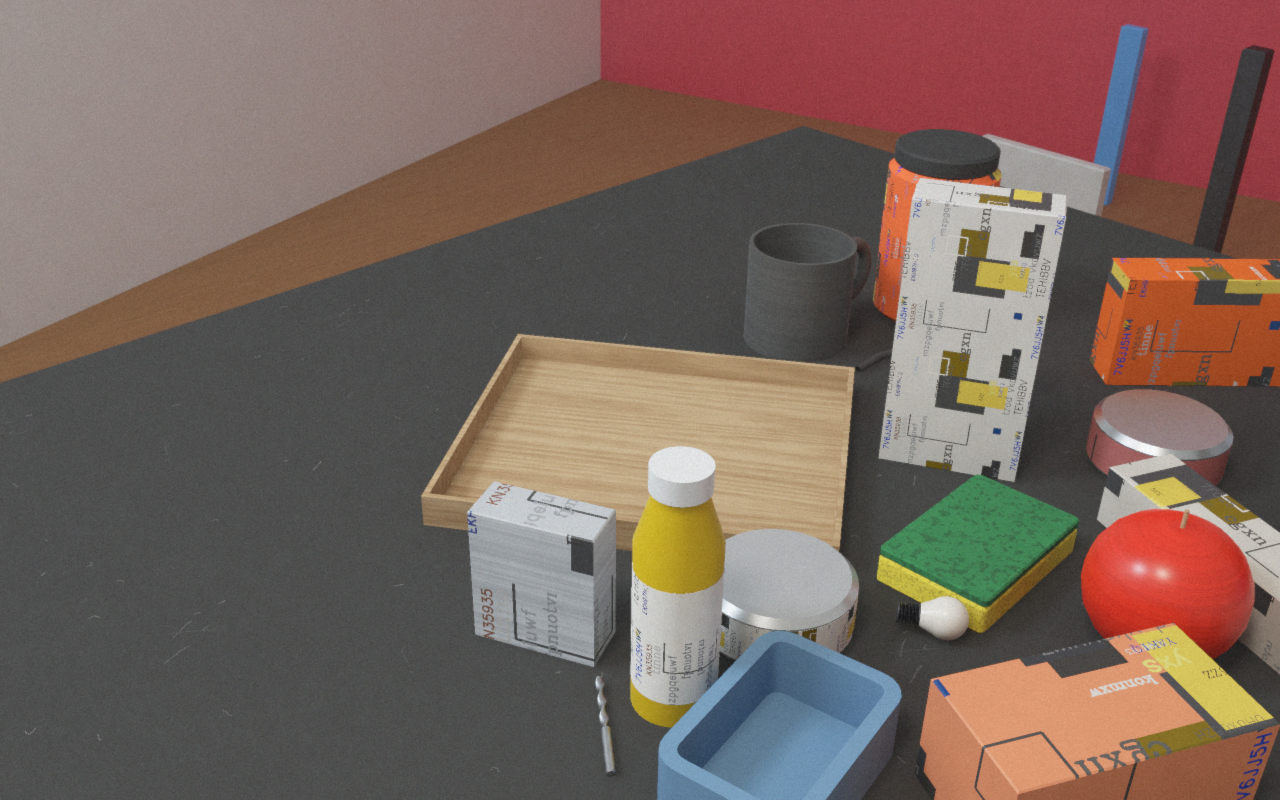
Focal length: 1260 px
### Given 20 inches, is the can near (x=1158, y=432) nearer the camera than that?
No

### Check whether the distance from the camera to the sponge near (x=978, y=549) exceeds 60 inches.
No

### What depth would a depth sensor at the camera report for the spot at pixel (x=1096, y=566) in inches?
26 inches

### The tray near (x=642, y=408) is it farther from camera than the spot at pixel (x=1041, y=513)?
Yes

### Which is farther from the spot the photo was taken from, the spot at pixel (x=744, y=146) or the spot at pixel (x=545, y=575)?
The spot at pixel (x=744, y=146)

